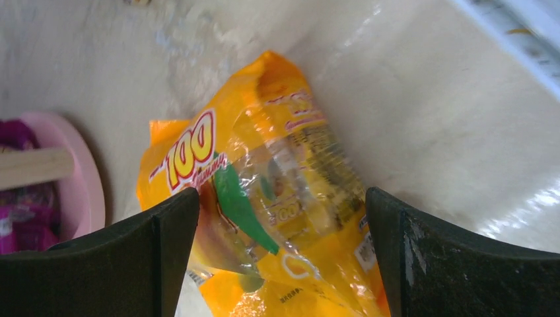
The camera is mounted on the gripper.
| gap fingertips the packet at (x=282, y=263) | 4 cm |
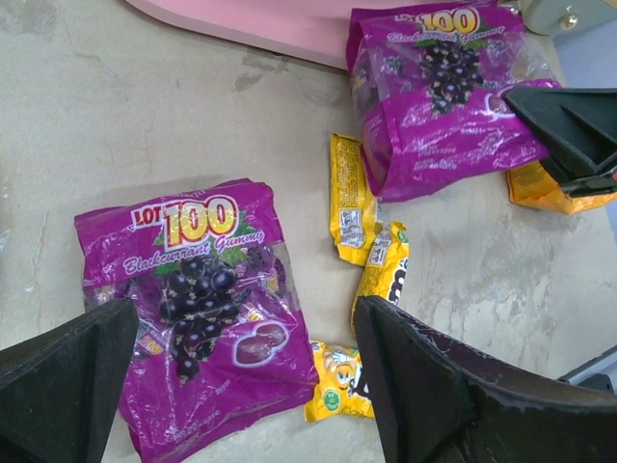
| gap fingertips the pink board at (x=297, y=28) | 32 cm |
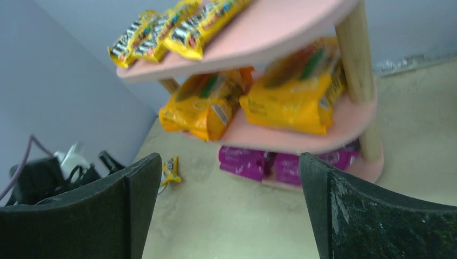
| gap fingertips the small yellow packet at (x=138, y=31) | 32 cm |
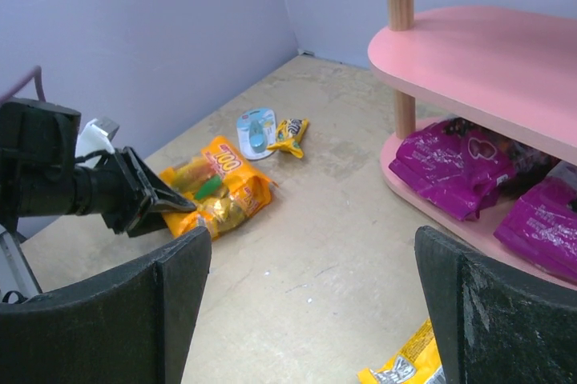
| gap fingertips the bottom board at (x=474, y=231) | 30 cm |
